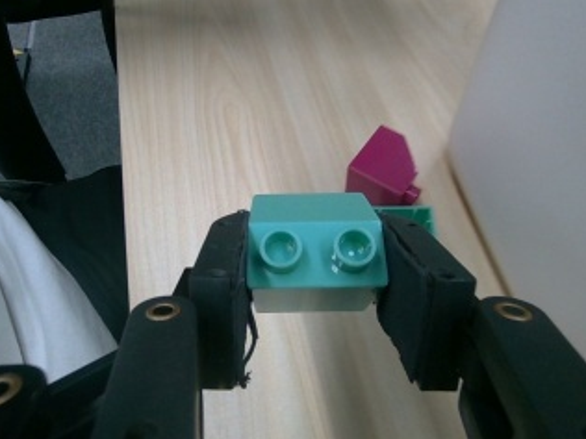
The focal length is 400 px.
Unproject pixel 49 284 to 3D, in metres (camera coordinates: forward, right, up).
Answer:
(0.236, -0.148, -0.039)

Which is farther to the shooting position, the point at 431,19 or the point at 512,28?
the point at 431,19

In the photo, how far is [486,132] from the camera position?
0.172 metres

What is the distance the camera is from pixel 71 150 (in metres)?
1.051

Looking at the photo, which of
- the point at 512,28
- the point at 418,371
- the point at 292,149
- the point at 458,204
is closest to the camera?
the point at 418,371

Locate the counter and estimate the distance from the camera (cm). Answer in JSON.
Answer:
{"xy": [256, 108], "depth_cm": 25.5}

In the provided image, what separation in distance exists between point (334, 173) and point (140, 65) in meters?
0.165

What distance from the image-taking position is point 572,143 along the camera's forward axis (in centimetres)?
12.3

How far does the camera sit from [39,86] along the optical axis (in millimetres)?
1171

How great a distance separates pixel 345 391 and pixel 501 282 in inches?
3.55

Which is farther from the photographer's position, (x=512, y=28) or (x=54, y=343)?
(x=54, y=343)

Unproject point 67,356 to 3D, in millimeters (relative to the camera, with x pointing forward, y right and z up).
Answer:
(214, -123, -75)

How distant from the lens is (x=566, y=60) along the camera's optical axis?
117mm

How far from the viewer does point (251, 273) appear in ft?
0.301

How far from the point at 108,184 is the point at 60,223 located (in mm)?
52

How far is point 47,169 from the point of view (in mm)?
414

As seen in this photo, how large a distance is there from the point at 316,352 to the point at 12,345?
0.561 feet

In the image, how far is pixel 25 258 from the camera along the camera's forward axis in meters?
0.246
